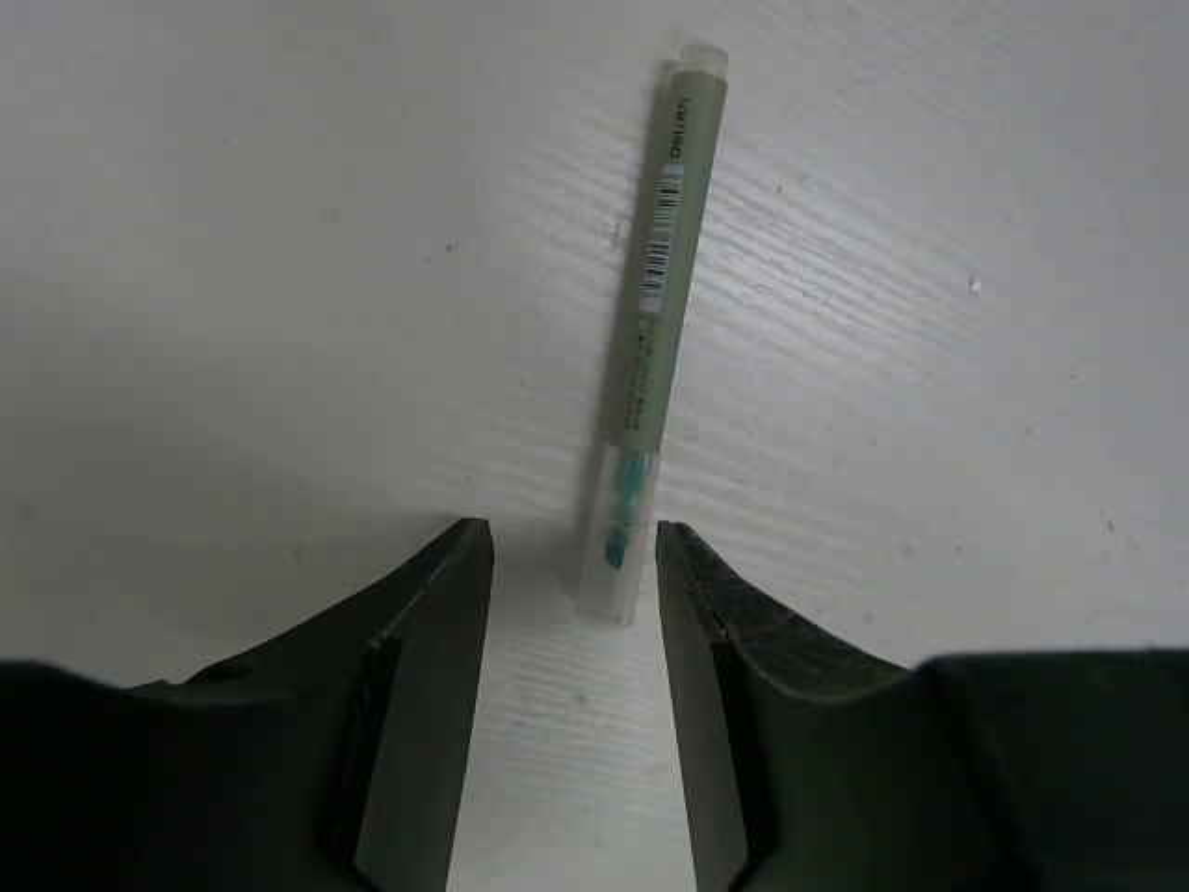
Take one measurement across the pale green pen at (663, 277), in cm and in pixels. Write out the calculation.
True size ≈ 12.5 cm
Endpoints: (604, 621), (704, 46)
Size in the image = √((704 − 604)² + (621 − 46)²) = 584 px
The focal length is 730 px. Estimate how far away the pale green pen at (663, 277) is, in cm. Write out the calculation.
Distance = focal length × true size ÷ size in the image = 730 × 12.5 ÷ 584 = 15.6 cm
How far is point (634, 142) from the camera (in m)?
0.149
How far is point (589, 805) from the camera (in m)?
0.173
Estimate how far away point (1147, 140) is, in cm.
17.5
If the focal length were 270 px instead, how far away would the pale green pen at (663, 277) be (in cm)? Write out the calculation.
Distance = focal length × true size ÷ size in the image = 270 × 12.5 ÷ 584 = 5.8 cm
